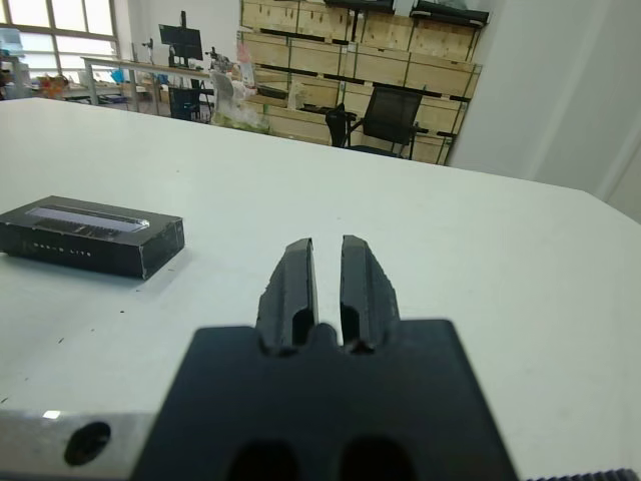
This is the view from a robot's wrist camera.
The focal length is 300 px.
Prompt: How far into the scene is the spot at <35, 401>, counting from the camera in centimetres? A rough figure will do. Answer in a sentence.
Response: I'd say 12 cm.

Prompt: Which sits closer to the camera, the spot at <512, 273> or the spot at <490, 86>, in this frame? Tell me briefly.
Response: Going with the spot at <512, 273>.

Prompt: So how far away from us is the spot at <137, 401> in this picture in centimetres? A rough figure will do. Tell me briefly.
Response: Roughly 13 cm from the viewpoint.

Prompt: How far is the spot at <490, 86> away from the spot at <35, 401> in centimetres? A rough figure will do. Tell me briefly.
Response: Best guess: 287 cm.

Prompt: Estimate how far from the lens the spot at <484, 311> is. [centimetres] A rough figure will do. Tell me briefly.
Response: Roughly 23 cm from the viewpoint.

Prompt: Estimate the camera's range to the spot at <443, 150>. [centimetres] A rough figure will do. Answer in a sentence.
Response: The spot at <443, 150> sits about 271 cm away.

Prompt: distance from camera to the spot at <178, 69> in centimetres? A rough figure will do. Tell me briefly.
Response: About 307 cm from the camera.

